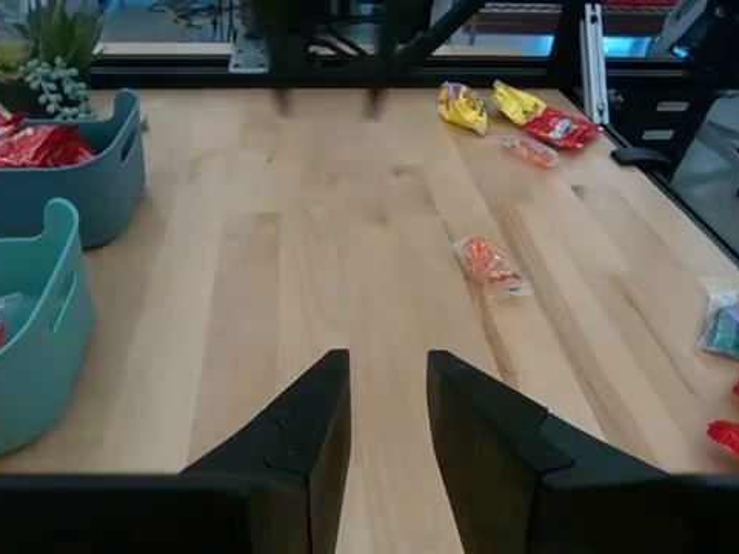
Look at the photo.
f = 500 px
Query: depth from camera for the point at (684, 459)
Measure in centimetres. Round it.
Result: 28 centimetres
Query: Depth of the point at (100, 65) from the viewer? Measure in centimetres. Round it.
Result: 63 centimetres
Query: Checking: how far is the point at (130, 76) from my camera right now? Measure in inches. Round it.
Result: 24 inches
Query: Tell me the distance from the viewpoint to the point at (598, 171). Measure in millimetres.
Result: 524 millimetres
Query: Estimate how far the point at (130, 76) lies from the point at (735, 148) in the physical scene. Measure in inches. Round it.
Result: 109 inches
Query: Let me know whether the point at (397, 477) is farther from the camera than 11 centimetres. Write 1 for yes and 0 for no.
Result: 1
